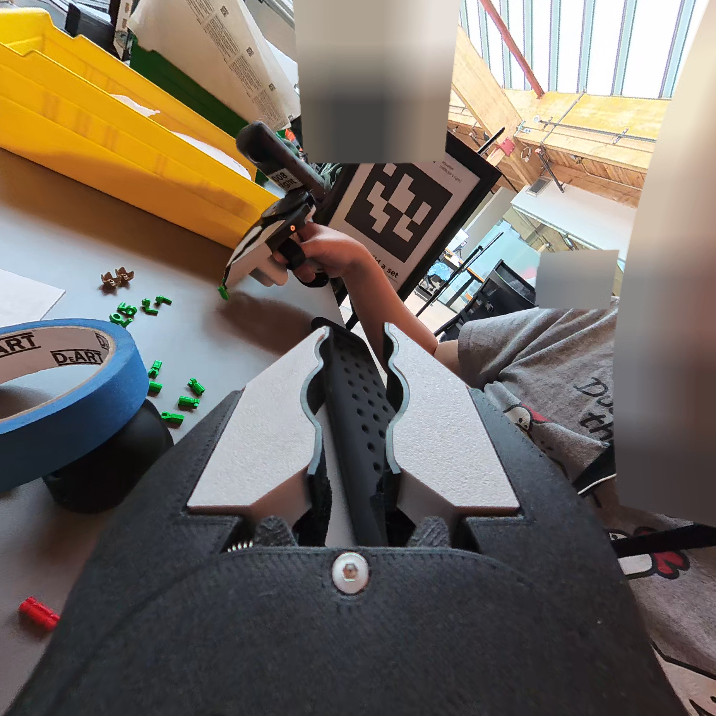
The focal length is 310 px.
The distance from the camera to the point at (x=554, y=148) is 487.7cm.
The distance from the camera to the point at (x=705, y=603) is 20.9cm.
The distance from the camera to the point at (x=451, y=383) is 9.7cm.
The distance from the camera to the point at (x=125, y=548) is 5.8cm.
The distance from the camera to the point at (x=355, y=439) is 29.4cm.
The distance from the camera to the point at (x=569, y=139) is 471.4cm.
